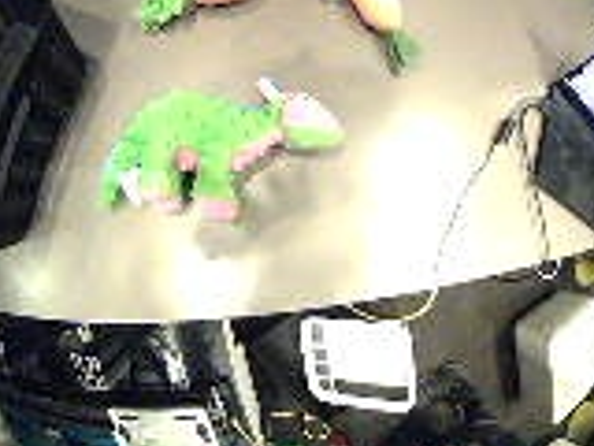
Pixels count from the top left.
Q1. At which pixel can you see the grey table, and how far away, in centimeters? Answer in JSON.
A1. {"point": [399, 198], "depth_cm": 36.5}

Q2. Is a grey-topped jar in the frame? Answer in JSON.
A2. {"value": false}

